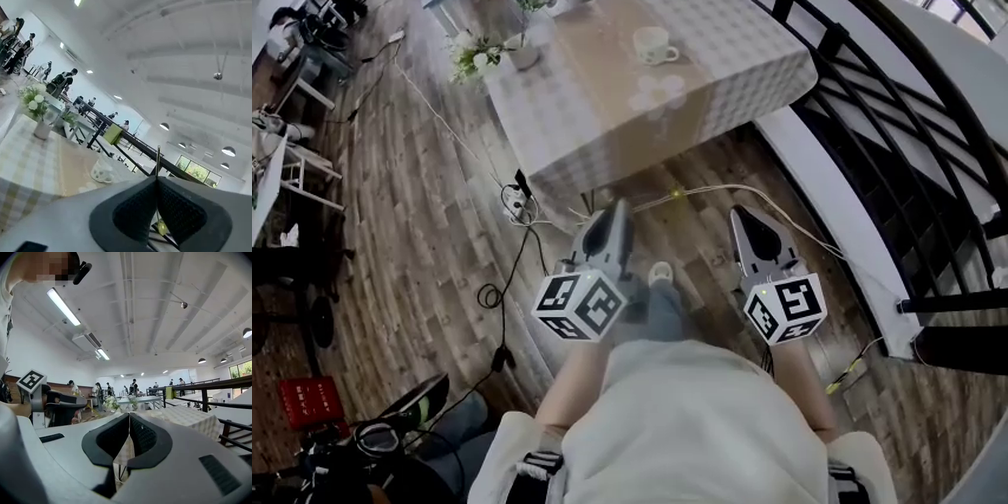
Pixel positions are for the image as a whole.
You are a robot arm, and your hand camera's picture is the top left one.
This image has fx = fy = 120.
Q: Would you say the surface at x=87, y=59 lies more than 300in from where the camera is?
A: No
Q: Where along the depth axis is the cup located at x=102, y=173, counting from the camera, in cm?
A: 60.3cm
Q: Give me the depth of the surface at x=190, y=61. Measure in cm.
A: 235.3cm
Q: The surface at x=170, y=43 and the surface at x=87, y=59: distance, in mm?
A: 2637mm
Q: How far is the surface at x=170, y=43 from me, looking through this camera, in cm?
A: 231.0cm
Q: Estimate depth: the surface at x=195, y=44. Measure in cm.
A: 184.2cm
